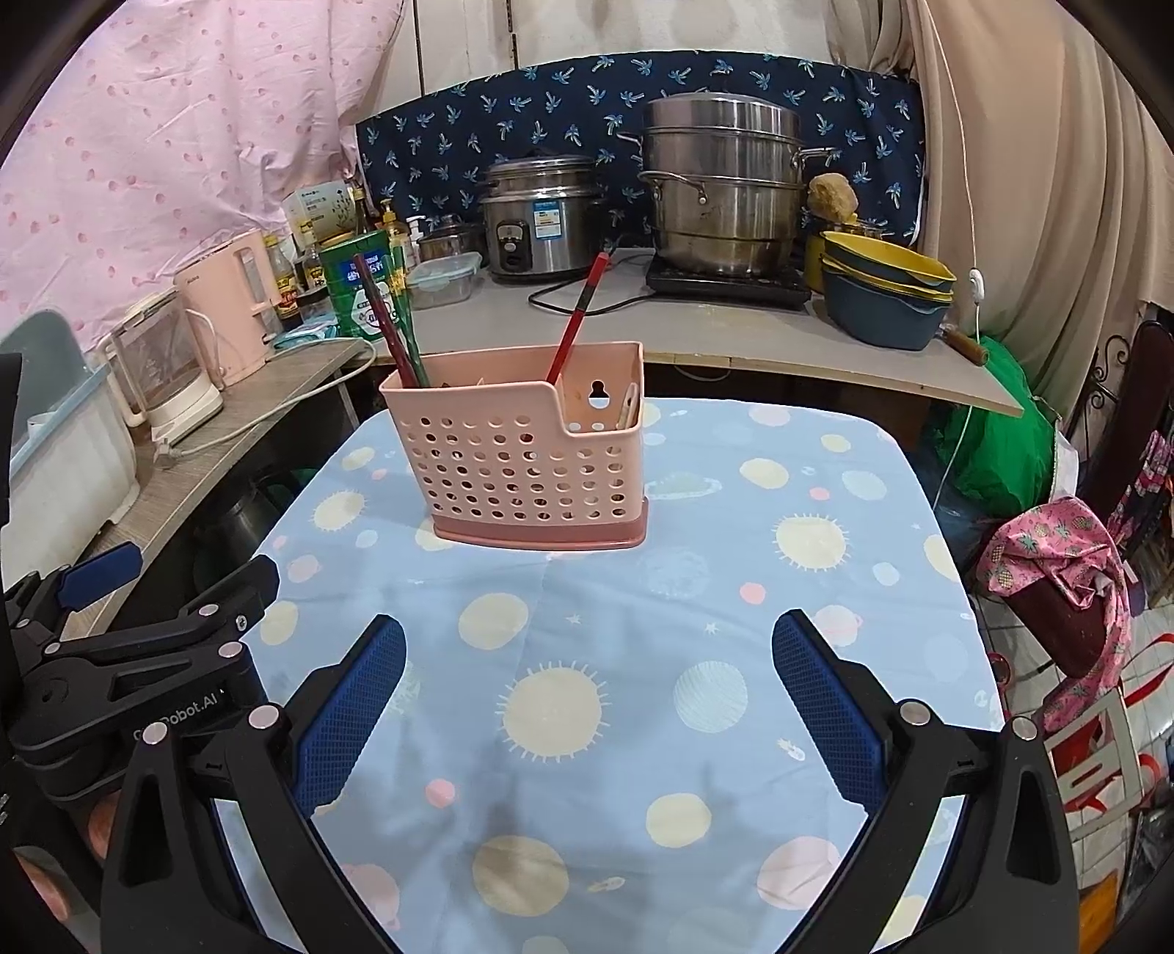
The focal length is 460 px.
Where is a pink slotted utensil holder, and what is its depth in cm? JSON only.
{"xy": [519, 461], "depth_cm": 31.5}
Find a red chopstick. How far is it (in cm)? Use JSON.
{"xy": [601, 260], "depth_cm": 26.5}
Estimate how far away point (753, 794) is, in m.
0.203
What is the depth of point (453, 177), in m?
0.958
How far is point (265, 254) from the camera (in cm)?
54.2
